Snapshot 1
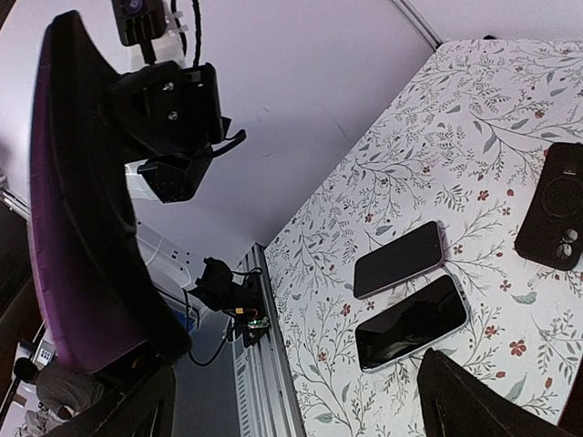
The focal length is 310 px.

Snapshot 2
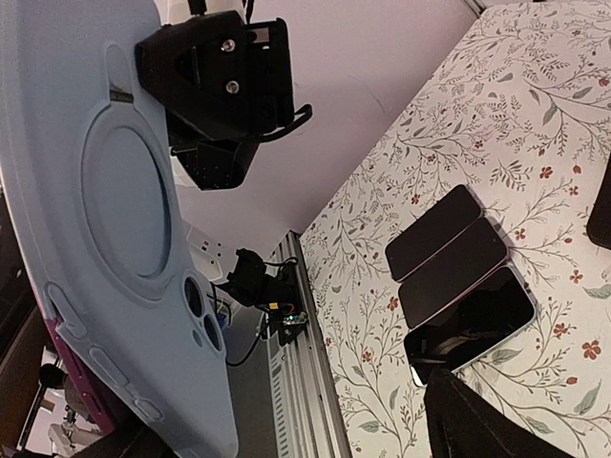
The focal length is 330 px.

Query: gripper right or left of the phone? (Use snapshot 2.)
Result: Left.
